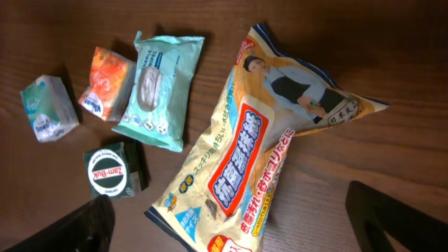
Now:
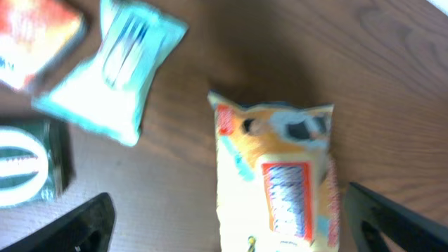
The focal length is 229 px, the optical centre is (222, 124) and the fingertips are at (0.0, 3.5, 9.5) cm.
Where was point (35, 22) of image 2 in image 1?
[103, 74]
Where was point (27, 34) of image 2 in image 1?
[100, 83]
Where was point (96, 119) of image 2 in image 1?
[149, 135]
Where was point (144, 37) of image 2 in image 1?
[161, 62]
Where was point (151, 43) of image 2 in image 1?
[168, 64]
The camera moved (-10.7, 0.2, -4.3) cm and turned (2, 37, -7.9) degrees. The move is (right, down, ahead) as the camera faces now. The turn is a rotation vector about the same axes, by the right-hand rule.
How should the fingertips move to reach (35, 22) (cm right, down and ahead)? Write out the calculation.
Match in image 1: (103, 74)
Lens distortion: small
Without the rotation = (103, 74) rotated by (-2, -37, 7.9) degrees = (-226, -12)
Parallax in x = -226 − 35 = -261 px
Pixels from centre = -226 − 222 = -448 px
Depth = (focal length × move right − pixels from centre × move ahead) / parallax = (229 × (-10.7) − (-448) × (-4.3)) / (-261) = (-2450.3 − 1926.4) / (-261) = -4376.7 / (-261) = 16.8 cm
Right of the camera ≈ -13.9 cm
Down from the camera ≈ -7.6 cm
Offset = (right, down, depth) − fingertips = (-13.9, -7.6, 16.8) − (0.0, 3.5, 9.5) = (-13.9, -11.1, 7.3) cm
If I closed now, would that point be between the fingertips? no
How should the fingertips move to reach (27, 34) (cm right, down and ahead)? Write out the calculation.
Match in image 1: (100, 83)
Lens distortion: small
Without the rotation = (100, 83) rotated by (-2, -37, 7.9) degrees = (-243, 3)
Parallax in x = -243 − 27 = -270 px
Pixels from centre = -243 − 222 = -465 px
Depth = (focal length × move right − pixels from centre × move ahead) / parallax = (229 × (-10.7) − (-465) × (-4.3)) / (-270) = (-2450.3 − 1999.5) / (-270) = -4449.8 / (-270) = 16.5 cm
Right of the camera ≈ -14.3 cm
Down from the camera ≈ -6.6 cm
Offset = (right, down, depth) − fingertips = (-14.3, -6.6, 16.5) − (0.0, 3.5, 9.5) = (-14.3, -10.1, 7.0) cm
If I closed now, would that point be between the fingertips? no
